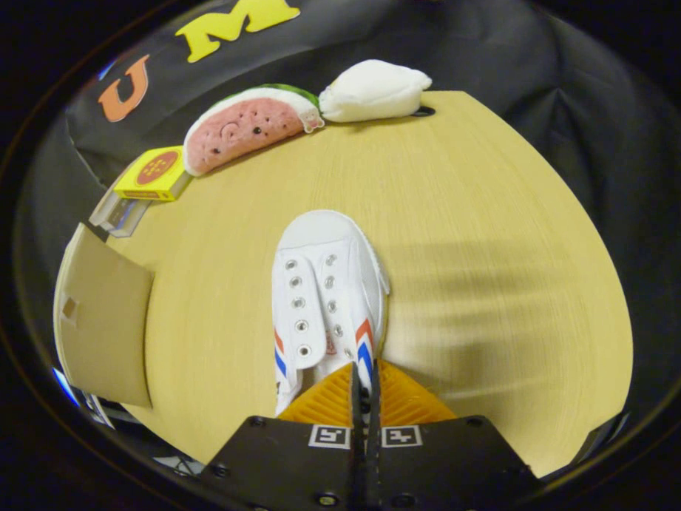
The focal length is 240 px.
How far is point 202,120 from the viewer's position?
31.4 cm

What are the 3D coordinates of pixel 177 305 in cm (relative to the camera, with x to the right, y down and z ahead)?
(-22.4, 7.4, 25.7)

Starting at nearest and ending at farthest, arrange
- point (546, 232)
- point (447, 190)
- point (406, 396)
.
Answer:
point (406, 396) → point (546, 232) → point (447, 190)

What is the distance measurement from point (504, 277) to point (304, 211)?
0.217m

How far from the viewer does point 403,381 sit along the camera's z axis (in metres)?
0.109

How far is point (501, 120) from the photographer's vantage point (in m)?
0.275

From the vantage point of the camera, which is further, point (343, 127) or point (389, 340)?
point (343, 127)

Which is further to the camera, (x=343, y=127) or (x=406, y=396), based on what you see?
(x=343, y=127)

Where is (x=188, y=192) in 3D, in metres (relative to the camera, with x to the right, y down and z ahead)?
(-0.334, -0.153, 0.421)

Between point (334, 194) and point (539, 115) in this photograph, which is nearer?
point (334, 194)

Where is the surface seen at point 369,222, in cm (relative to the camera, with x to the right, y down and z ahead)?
(2.7, -3.6, 22.6)

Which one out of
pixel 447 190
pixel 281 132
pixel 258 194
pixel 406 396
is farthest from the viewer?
pixel 281 132

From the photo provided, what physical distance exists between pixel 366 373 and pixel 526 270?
0.497 feet

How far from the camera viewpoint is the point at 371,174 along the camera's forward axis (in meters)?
0.270

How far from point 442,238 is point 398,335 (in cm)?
10.0

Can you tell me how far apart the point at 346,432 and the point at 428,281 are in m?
0.140

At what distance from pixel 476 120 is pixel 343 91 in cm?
22.8

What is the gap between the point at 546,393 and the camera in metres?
0.090

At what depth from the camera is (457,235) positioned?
18.7cm

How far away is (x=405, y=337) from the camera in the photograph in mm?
156

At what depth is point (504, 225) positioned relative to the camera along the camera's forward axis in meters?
0.176

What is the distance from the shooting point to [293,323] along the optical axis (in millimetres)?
144

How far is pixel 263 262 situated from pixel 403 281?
0.144 meters
